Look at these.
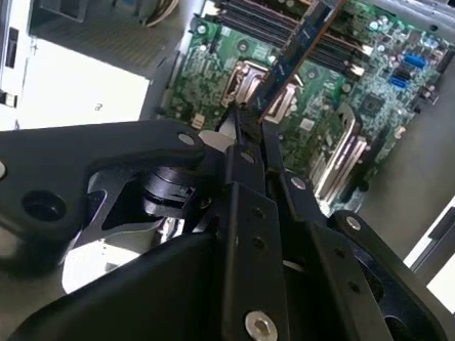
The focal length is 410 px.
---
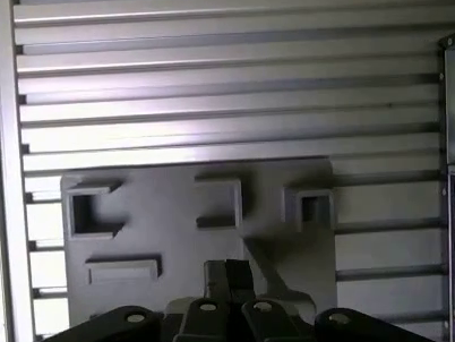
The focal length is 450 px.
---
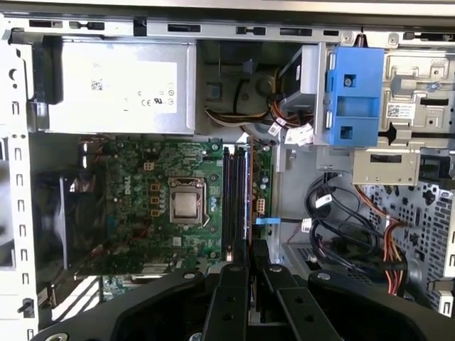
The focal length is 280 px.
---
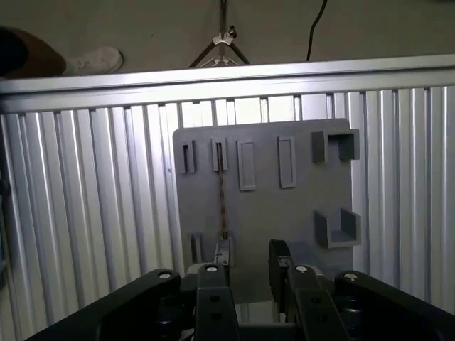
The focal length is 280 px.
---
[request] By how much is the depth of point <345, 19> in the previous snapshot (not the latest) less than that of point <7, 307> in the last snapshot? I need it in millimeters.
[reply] 111
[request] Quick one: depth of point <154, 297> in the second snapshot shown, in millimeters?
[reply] 358
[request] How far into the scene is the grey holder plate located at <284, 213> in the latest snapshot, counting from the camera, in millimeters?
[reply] 333
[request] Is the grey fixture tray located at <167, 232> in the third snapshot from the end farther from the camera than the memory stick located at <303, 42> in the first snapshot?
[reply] yep
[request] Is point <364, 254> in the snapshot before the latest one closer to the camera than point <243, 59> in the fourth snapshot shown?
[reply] yep
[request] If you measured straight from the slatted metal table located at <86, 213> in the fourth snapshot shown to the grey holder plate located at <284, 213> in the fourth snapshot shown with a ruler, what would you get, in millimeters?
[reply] 235
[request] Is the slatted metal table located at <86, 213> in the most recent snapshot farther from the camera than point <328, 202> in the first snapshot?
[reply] nope
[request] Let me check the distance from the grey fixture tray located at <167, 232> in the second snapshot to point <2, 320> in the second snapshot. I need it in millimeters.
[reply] 156
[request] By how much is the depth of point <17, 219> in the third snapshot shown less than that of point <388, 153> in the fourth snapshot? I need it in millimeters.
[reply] 98
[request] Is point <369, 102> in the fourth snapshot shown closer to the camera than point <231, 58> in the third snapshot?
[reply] nope
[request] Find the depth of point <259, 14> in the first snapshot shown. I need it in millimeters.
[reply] 369
